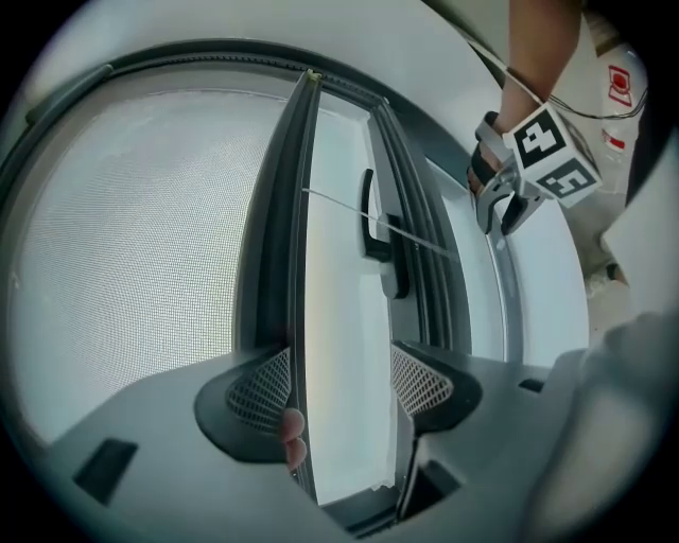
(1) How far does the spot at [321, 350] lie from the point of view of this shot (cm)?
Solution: Roughly 16.4 centimeters.
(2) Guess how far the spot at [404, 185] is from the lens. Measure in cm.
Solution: Roughly 17.1 centimeters.
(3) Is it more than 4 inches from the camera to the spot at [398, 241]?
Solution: Yes.
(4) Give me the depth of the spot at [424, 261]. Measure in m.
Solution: Roughly 0.159 meters.
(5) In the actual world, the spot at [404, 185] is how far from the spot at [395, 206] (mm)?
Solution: Roughly 29 millimeters.
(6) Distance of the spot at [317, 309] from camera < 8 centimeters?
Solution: No.
